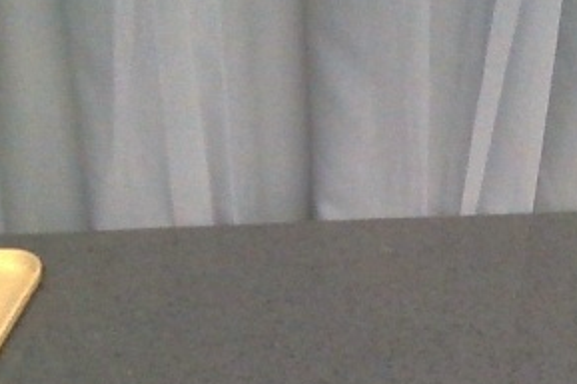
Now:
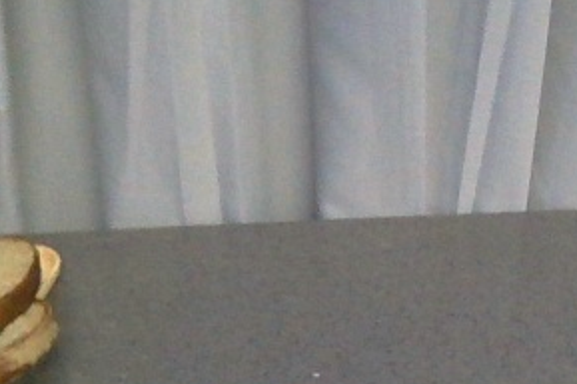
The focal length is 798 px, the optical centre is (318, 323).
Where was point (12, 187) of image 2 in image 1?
out of view
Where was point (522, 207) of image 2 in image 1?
[528, 207]
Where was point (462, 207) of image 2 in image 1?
[466, 207]
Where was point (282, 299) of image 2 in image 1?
[276, 308]
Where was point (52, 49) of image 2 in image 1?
[33, 41]
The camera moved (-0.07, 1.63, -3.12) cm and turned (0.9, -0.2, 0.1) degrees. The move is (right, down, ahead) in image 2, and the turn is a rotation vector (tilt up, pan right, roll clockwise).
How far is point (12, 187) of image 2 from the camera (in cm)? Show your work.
In image 1: out of view, so can't triangulate
Depth ≈ 66.9 cm
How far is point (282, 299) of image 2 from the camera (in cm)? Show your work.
In image 1: (276, 308)
Lens distortion: small
Corrected for the turn = (276, 308) rotated by (-0.9, 0.2, -0.1) degrees = (279, 321)
Shift in y = 321 − 299 = 22 px
Pixels from centre = 321 − 323 = -2 px
Depth = (focal length × move down − pixels from centre × move ahead) ÷ shift = (798 × 1.63 − (-2) × (-3.12)) ÷ 22 = (1300.74 − 6.24) ÷ 22 = 1294.5 ÷ 22 = 58.8 cm
